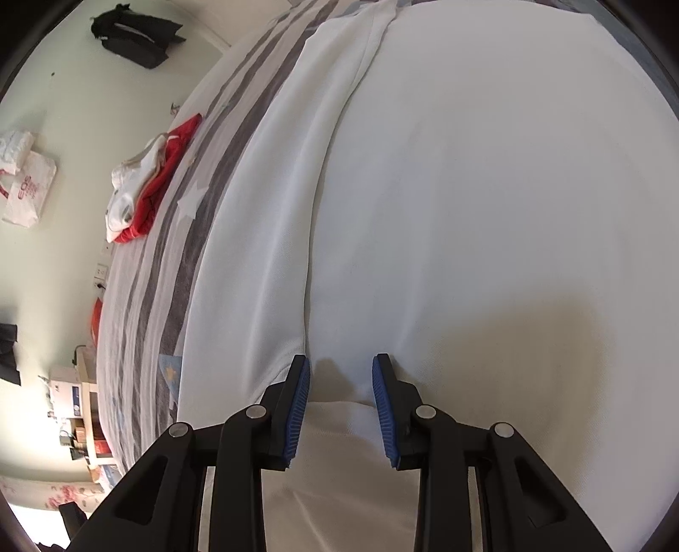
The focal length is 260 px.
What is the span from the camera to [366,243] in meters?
0.14

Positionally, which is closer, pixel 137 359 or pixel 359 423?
pixel 359 423

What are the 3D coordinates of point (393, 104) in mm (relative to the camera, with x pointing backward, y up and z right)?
(-156, 140, 41)

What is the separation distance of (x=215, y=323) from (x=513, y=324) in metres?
0.18

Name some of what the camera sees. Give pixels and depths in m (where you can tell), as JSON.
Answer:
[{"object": "bedspread", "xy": [140, 297], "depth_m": 0.293}, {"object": "white sheet", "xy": [467, 191], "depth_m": 0.121}, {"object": "black bag", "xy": [131, 33]}]

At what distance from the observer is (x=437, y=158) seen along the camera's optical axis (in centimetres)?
13.2

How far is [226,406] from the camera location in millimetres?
158

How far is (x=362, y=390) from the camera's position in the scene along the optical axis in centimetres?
12.5

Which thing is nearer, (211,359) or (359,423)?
(359,423)

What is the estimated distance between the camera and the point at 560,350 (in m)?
0.08

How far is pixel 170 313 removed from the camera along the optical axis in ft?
0.76

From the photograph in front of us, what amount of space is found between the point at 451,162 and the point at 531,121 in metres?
0.07

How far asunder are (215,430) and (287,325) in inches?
3.25

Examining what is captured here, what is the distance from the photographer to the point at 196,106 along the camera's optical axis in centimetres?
42.9

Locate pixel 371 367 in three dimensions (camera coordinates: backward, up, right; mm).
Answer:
(-126, -37, 16)

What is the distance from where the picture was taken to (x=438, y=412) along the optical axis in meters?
0.08

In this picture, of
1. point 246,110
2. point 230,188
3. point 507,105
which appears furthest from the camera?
point 246,110

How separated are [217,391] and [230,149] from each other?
0.25 m
